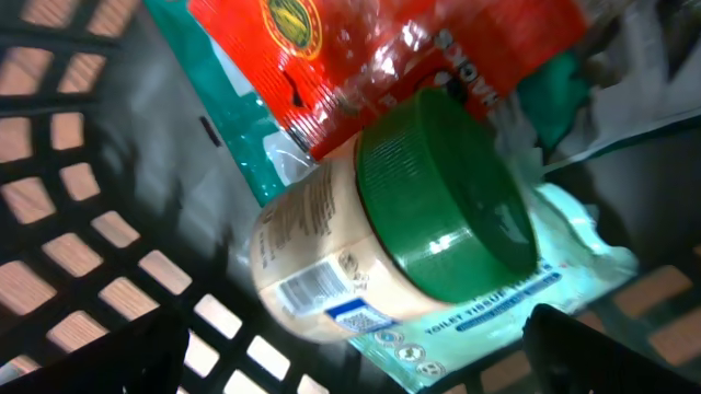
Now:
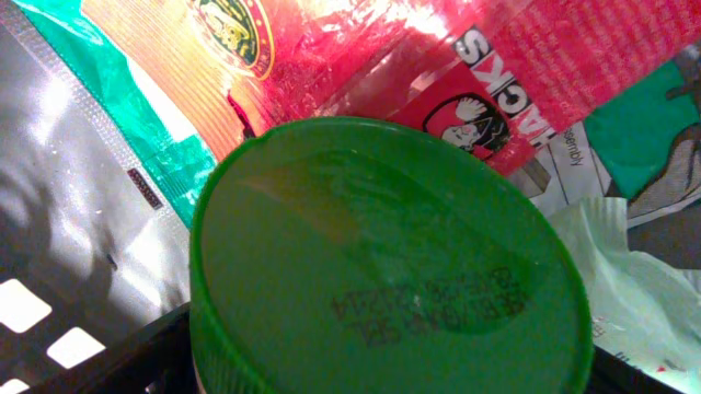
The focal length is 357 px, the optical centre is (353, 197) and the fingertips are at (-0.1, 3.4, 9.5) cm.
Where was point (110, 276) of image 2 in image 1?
[177, 216]
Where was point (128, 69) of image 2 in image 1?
[211, 47]
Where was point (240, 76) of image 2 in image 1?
[294, 56]
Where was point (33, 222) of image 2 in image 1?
[124, 170]
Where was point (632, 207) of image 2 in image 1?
[551, 154]
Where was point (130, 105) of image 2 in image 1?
[206, 70]
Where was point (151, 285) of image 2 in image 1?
[208, 221]
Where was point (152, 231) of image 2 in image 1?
[212, 179]
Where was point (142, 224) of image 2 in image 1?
[206, 173]
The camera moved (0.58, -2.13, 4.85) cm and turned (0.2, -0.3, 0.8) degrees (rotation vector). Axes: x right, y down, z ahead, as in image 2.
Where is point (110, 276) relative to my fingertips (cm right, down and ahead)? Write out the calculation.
In image 1: (177, 216)
Lens distortion: small
Without the rotation = (177, 216) rotated by (-0.2, 0.3, -0.8) degrees = (180, 220)
Parallax in x = 180 - 110 = 70 px
Pixels from centre = 180 - 353 = -173 px
Depth = (focal length * move right - pixels from centre * move ahead) / parallax = (357 * 0.58 - (-173) * 4.85) / 70 = (207.06 - (-839.05)) / 70 = 1046.11 / 70 = 14.9 cm
Right of the camera = (x - centre x) * depth / focal length = (110 - 353) * 14.9 / 357 = -10.1 cm
Down from the camera = (y - centre y) * depth / focal length = (276 - 197) * 14.9 / 357 = 3.3 cm
From the fingertips = (right, down, depth) - fingertips = (-10.1, 3.3, 14.9) - (-0.1, 3.4, 9.5) = (-10.0, -0.1, 5.4) cm
Between the fingers? no
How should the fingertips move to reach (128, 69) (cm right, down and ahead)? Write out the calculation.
In image 1: (211, 47)
Lens distortion: small
Without the rotation = (211, 47) rotated by (-0.2, 0.3, -0.8) degrees = (211, 51)
Parallax in x = 211 - 128 = 83 px
Pixels from centre = 211 - 353 = -142 px
Depth = (focal length * move right - pixels from centre * move ahead) / parallax = (357 * 0.58 - (-142) * 4.85) / 83 = (207.06 - (-688.7)) / 83 = 895.76 / 83 = 10.8 cm
Right of the camera = (x - centre x) * depth / focal length = (128 - 353) * 10.8 / 357 = -6.8 cm
Down from the camera = (y - centre y) * depth / focal length = (69 - 197) * 10.8 / 357 = -3.9 cm
From the fingertips = (right, down, depth) - fingertips = (-6.8, -3.9, 10.8) - (-0.1, 3.4, 9.5) = (-6.7, -7.3, 1.3) cm
Between the fingers? no
